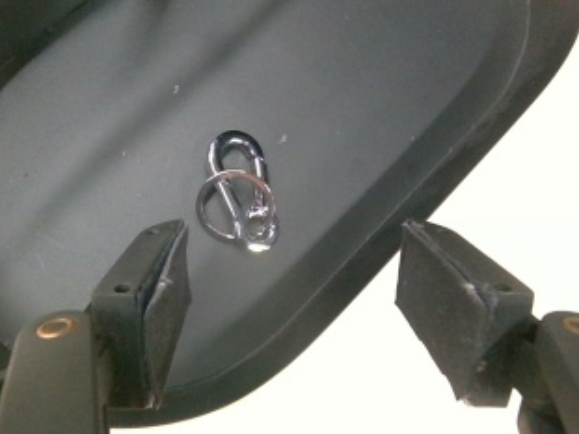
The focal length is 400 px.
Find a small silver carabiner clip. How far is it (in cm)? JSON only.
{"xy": [254, 218], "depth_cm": 16.6}
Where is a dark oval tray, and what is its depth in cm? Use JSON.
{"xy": [69, 101], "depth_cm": 15.8}
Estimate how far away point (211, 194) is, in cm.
16.5
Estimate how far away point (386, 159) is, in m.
0.18
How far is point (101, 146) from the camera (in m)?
0.16
